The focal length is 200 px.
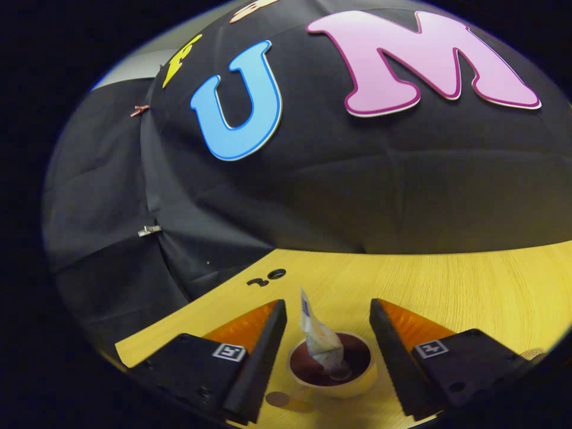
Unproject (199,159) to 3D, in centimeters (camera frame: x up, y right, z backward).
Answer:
(19.4, -28.2, -55.0)

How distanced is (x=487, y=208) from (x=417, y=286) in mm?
212

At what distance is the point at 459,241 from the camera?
26.3cm

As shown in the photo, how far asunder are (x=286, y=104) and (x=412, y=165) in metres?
0.264

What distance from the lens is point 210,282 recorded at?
2.430 ft

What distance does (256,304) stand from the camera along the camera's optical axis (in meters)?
0.359

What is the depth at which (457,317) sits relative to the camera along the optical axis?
14.7 cm

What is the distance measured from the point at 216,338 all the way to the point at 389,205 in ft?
1.151

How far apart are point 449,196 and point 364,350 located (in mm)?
301

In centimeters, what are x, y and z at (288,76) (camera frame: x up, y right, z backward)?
(30.0, -1.4, -28.0)

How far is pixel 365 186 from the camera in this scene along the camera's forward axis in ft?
1.083

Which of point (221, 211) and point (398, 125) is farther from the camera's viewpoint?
point (221, 211)

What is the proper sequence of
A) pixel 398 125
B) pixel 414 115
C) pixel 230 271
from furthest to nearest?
pixel 230 271, pixel 398 125, pixel 414 115

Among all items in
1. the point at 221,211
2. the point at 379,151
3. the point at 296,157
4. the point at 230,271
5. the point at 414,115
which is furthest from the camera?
the point at 230,271

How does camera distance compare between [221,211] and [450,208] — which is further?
[221,211]

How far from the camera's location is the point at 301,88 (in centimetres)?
28.2

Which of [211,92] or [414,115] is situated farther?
[211,92]

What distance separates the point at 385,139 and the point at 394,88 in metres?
0.103

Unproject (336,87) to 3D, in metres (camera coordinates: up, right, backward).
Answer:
(0.245, 0.071, -0.249)

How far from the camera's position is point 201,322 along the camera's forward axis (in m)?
0.324

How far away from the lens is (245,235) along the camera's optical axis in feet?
2.136

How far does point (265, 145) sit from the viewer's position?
0.398 metres

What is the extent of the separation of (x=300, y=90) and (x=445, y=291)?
47.9 centimetres
